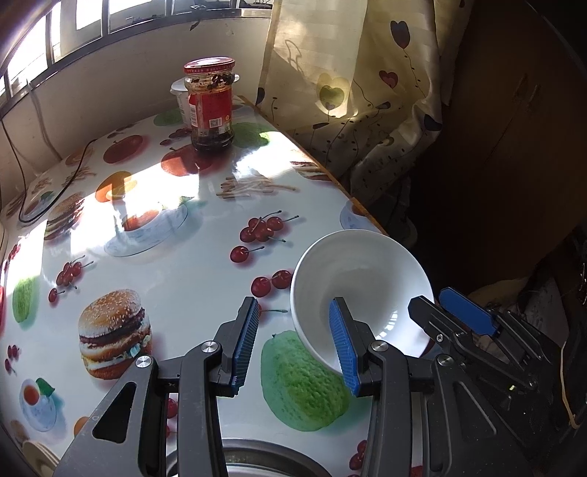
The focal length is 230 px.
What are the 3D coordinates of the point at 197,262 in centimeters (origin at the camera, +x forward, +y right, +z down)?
(20.1, -9.0, 1.5)

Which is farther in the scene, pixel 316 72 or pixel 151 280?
pixel 316 72

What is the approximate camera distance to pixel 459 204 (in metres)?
0.65

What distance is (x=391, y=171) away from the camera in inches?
16.98

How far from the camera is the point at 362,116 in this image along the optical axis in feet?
1.28

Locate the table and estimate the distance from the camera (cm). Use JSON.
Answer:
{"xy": [176, 264], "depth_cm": 19.6}

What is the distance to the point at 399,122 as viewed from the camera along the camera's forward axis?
40.8 cm

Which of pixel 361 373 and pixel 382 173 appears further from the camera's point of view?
pixel 382 173

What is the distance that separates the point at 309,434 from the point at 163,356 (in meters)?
0.14

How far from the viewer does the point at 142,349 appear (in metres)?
0.15

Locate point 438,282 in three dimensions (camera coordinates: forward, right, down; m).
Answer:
(0.817, 0.635, 0.157)

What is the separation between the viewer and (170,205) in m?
0.23

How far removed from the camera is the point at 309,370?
164mm

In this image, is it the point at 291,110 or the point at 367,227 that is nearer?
the point at 367,227

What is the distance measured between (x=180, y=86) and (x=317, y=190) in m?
0.28

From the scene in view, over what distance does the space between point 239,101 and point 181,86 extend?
0.18 metres

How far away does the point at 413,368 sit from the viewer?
64mm

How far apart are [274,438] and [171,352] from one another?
4.30 inches
